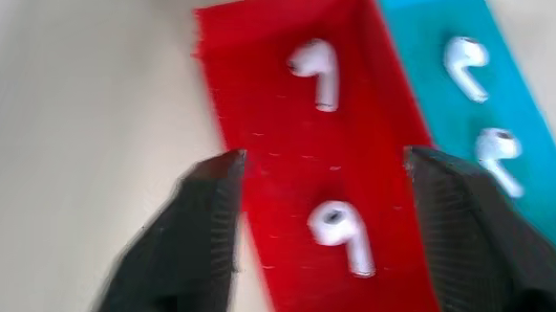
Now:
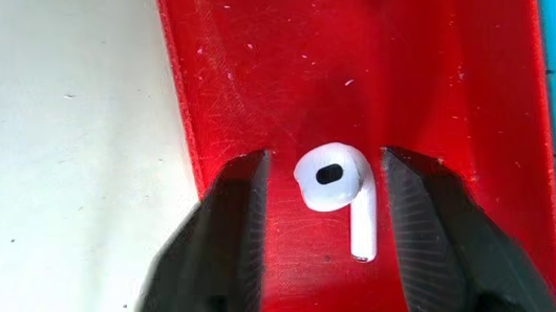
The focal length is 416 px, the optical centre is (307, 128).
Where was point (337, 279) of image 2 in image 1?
[346, 292]
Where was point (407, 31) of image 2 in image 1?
[361, 136]
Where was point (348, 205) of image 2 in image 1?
[348, 240]
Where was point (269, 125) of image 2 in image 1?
[290, 198]
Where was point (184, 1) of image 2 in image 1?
[234, 134]
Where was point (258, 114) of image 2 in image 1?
[283, 193]
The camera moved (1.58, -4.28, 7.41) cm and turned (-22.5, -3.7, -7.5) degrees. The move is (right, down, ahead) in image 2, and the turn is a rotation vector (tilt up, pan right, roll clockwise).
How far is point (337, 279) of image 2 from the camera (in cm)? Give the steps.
In image 1: (346, 292)
Lens distortion: small
Without the rotation = (346, 292) rotated by (22.5, 3.7, 7.5) degrees = (360, 127)
Parallax in y = 127 - 279 = -152 px
Pixels from centre = 127 - 128 = -1 px
Depth = (focal length * move down - pixels from centre * move ahead) / parallax = (416 * (-4.28) - (-1) * 7.41) / (-152) = (-1780.48 - (-7.41)) / (-152) = -1773.07 / (-152) = 11.7 cm
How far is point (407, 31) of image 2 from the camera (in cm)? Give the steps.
In image 1: (361, 136)
Lens distortion: small
Without the rotation = (361, 136) rotated by (22.5, 3.7, 7.5) degrees = (403, -26)
Parallax in y = -26 - 31 = -57 px
Pixels from centre = -26 - 128 = -154 px
Depth = (focal length * move down - pixels from centre * move ahead) / parallax = (416 * (-4.28) - (-154) * 7.41) / (-57) = (-1780.48 - (-1141.14)) / (-57) = -639.34 / (-57) = 11.2 cm
